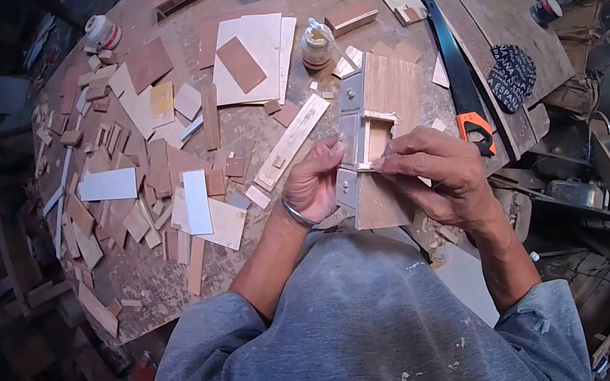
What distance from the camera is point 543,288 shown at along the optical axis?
21.4 centimetres

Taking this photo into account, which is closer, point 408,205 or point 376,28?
point 408,205

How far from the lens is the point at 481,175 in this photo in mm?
175

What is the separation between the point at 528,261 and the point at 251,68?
717 mm

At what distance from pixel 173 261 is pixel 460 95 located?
3.216 feet

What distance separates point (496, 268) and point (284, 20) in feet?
2.487

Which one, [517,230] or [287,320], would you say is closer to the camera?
[287,320]

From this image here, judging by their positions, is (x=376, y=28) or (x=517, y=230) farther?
(x=517, y=230)

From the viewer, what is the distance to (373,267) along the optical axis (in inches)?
12.83

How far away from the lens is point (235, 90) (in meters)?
0.636

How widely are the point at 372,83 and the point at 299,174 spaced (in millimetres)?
131

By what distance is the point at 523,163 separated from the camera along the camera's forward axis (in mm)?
1058

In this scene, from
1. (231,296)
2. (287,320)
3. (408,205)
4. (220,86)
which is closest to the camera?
(287,320)

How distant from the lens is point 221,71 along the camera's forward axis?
24.94 inches

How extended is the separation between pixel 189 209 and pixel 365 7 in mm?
774

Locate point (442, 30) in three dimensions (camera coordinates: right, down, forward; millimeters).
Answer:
(396, -496, 601)

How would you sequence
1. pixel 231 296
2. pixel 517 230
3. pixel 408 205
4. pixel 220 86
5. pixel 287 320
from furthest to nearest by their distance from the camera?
pixel 517 230
pixel 220 86
pixel 231 296
pixel 408 205
pixel 287 320

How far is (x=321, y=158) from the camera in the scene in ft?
0.954

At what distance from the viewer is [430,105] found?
65.5 cm

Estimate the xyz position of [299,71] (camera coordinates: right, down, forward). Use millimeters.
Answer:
(-26, -322, 659)

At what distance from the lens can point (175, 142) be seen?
2.170 feet

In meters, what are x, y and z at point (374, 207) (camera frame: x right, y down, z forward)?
(0.069, 0.017, 0.251)

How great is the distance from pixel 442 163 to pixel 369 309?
173mm
